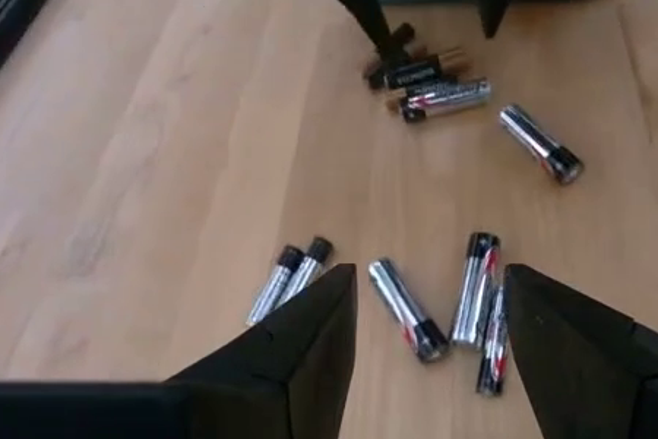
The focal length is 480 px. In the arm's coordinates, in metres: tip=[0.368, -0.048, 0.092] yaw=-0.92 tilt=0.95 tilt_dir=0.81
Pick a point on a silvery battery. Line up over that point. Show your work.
Silvery battery: pixel (468, 329)
Where the gripper would land: (474, 380)
Offset right in the image ≈ 0.000 m
Offset up in the image ≈ 0.019 m
Image right, in the arm's axes = (cos(yaw), sin(yaw)) = (cos(-0.92), sin(-0.92)) = (0.606, -0.796)
Image up, in the arm's axes = (-sin(yaw), cos(yaw)) = (0.796, 0.606)
Move = offset right * image right + offset up * image up = 0.000 * (0.606, -0.796) + 0.019 * (0.796, 0.606) = (0.015, 0.012) m
Goal = tip + move = (0.368, -0.048) + (0.015, 0.012) = (0.383, -0.036) m
Distance to move = sqrt(0.015^2 + 0.012^2) = 0.019 m
Lined up before moving (within 0.02 m)? 0.019 < 0.02, so yes
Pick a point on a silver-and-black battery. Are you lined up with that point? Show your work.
Silver-and-black battery: pixel (556, 157)
Where the gripper would land: (474, 380)
Offset right in the image ≈ 0.048 m
Offset up in the image ≈ 0.096 m
Image right, in the arm's axes = (cos(yaw), sin(yaw)) = (cos(-0.92), sin(-0.92)) = (0.606, -0.796)
Image up, in the arm's axes = (-sin(yaw), cos(yaw)) = (0.796, 0.606)
Move = offset right * image right + offset up * image up = 0.048 * (0.606, -0.796) + 0.096 * (0.796, 0.606) = (0.106, 0.020) m
Goal = tip + move = (0.368, -0.048) + (0.106, 0.020) = (0.474, -0.028) m
Distance to move = sqrt(0.106^2 + 0.020^2) = 0.108 m
Lined up (within 0.02 m)? 0.108 >= 0.02, so no
